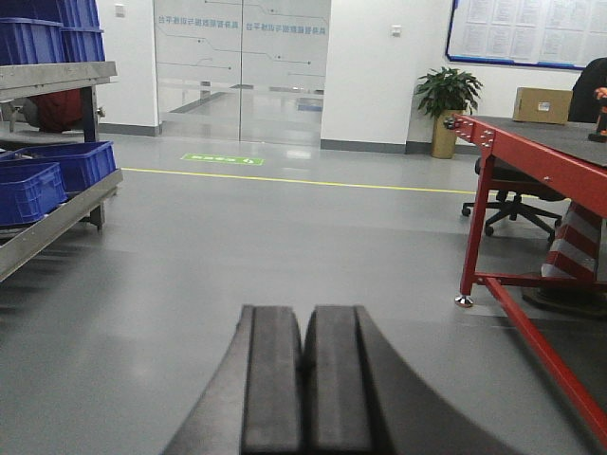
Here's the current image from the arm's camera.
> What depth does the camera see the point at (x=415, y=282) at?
Roughly 7.3 ft.
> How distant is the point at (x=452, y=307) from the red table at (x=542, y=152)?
I get 2.8 ft.
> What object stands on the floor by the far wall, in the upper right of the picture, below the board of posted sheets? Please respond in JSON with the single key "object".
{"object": "potted plant"}
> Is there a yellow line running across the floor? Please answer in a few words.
Yes, there is.
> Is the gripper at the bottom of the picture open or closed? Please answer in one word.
Closed
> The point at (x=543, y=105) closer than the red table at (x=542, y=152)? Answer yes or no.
no
